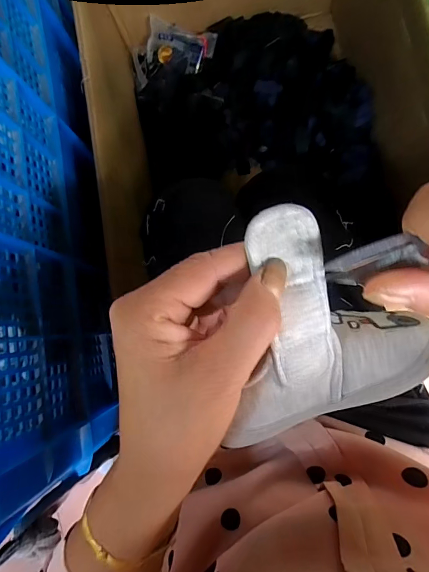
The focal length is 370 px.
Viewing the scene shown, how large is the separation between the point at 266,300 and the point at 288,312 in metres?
0.025

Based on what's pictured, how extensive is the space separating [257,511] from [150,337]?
0.237m

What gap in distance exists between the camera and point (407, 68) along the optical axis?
57.3 cm

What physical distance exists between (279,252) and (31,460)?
31.1cm

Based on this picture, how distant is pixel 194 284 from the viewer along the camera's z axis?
0.536 feet

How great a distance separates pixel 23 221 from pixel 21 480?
250 mm

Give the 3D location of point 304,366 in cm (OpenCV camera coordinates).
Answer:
(4.6, 4.1, 18.9)

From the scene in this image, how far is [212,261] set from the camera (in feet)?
0.546

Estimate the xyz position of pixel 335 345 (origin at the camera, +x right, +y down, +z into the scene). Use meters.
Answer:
(0.064, 0.032, 0.197)

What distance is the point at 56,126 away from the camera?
488 millimetres

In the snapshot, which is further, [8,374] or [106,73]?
[106,73]

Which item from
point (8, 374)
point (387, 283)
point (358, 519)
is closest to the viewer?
point (387, 283)

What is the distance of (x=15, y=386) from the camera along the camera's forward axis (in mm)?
342

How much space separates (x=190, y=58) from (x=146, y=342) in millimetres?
814

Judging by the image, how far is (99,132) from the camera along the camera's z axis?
53.7cm

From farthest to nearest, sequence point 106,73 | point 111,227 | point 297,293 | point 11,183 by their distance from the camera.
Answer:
point 106,73
point 111,227
point 11,183
point 297,293

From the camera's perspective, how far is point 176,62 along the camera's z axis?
2.637ft

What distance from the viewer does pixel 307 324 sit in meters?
0.180

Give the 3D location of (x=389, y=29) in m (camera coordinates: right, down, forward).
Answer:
(0.277, -0.406, 0.588)

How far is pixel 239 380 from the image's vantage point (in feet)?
0.505

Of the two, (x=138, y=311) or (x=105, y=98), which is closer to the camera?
(x=138, y=311)

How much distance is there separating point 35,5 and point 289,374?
0.613 metres

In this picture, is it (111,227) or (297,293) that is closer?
(297,293)
